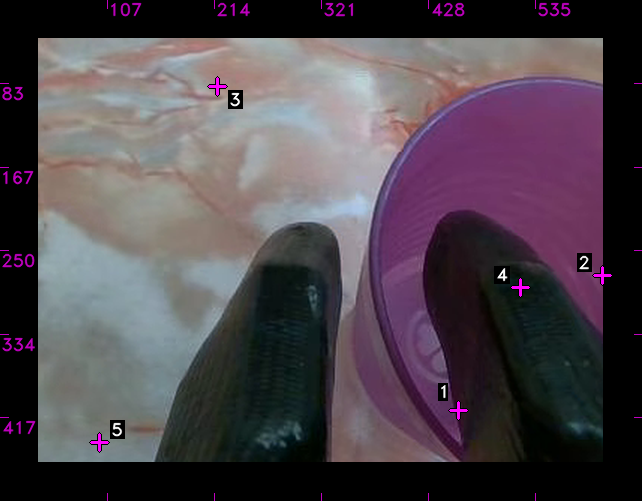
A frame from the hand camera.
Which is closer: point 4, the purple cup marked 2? point 4
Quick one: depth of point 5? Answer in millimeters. 155 millimeters
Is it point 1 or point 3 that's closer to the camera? point 1
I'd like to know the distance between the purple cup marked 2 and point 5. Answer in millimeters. 129 millimeters
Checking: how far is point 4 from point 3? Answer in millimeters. 162 millimeters
